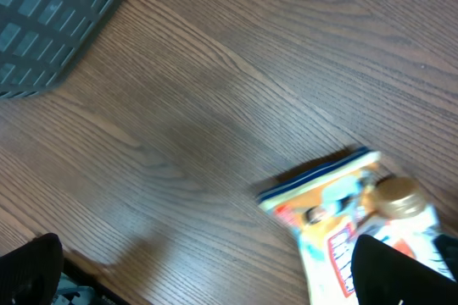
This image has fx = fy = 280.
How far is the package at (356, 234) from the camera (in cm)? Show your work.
Physical size ≈ 15.7 cm
Opposite edges: (302, 258), (428, 204)
Size in the image = √((428 − 302)² + (258 − 204)²) = 137 px
Depth = focal length × physical size ÷ size in the image = 280 × 15.7 ÷ 137 = 32.1 cm
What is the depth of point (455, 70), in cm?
31.3
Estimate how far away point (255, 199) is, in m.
0.35
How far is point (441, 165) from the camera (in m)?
0.33
